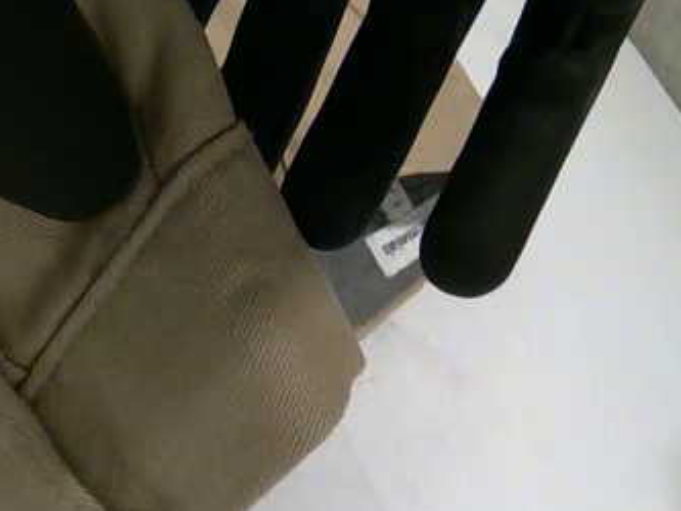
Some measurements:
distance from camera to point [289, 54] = 13.8 centimetres.
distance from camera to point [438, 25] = 13.4 centimetres.
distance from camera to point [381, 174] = 14.0 centimetres.
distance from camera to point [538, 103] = 12.3 centimetres.
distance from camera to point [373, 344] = 28.1 centimetres.
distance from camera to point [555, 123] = 12.4 centimetres.
